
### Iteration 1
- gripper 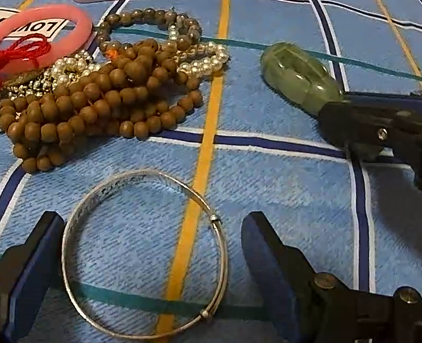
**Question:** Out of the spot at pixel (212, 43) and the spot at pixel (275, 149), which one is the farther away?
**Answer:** The farther one is the spot at pixel (212, 43).

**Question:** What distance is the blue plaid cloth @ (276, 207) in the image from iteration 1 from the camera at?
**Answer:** Close to 13.3 centimeters.


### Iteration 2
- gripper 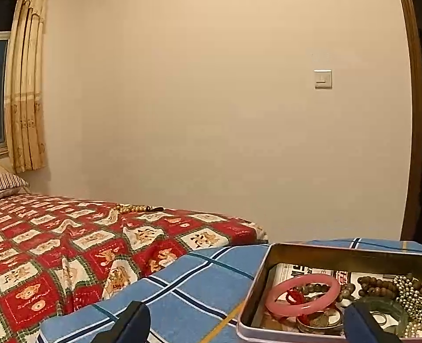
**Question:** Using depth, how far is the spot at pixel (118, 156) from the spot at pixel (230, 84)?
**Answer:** The distance is about 99.9 centimeters.

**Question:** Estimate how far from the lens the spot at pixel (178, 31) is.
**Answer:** Somewhere near 156.4 centimeters.

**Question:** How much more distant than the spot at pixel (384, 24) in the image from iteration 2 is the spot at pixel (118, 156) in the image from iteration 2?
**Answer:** The gap is 97.7 centimeters.

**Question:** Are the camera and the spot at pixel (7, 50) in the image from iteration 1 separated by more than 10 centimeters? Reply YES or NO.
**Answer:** YES

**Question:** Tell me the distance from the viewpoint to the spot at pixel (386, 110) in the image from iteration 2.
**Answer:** About 105.6 centimeters.

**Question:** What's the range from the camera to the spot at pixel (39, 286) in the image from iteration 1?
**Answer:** Approximately 8.0 centimeters.

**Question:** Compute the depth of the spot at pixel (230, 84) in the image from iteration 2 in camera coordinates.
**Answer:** About 144.7 centimeters from the camera.

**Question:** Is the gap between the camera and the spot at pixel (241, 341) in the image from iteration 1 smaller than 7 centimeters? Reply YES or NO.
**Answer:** NO

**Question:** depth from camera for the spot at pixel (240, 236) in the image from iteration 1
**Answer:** The depth is 12.5 centimeters.

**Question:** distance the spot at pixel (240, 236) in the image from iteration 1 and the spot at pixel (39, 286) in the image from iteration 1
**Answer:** Estimated: 7.7 centimeters.

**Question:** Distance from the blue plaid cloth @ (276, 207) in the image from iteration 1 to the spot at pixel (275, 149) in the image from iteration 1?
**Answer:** Roughly 2.9 centimeters in a straight line.

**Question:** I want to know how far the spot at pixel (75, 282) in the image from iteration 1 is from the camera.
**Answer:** About 10.4 centimeters.

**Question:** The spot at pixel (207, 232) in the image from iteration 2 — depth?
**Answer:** 50.1 centimeters.

